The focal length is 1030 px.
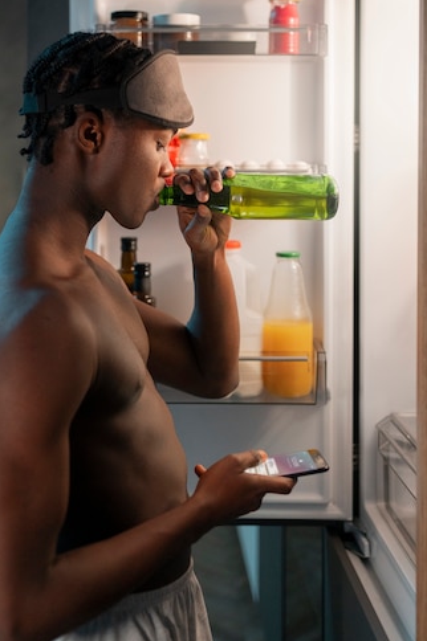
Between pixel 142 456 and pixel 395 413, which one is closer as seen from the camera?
pixel 142 456

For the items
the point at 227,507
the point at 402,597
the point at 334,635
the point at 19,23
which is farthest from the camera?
the point at 19,23

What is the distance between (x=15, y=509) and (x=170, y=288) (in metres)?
1.04

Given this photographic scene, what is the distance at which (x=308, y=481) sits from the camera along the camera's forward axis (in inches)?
80.4

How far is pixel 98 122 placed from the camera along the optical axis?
1252 millimetres

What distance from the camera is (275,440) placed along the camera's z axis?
6.72 ft

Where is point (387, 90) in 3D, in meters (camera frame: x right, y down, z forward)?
(0.33, -0.43, 1.93)

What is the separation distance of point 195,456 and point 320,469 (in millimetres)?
730

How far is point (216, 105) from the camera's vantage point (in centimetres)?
197

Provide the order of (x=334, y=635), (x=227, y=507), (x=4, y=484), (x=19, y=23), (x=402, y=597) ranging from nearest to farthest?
1. (x=4, y=484)
2. (x=227, y=507)
3. (x=402, y=597)
4. (x=334, y=635)
5. (x=19, y=23)

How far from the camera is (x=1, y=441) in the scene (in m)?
1.02

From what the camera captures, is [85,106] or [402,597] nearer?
[85,106]

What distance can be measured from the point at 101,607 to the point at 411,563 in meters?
0.79

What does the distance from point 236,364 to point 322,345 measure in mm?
364

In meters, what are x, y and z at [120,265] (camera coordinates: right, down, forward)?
(-0.18, -0.11, 2.01)

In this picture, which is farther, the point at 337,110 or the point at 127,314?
the point at 337,110

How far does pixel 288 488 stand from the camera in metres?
1.30

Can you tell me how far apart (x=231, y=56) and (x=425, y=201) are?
75 centimetres

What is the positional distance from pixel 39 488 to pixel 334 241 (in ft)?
3.49

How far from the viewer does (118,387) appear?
122 cm

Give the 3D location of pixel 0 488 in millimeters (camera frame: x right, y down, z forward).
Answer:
(-209, 165, 1012)

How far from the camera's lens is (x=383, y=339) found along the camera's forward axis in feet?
6.53

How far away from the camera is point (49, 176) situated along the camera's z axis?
126 cm
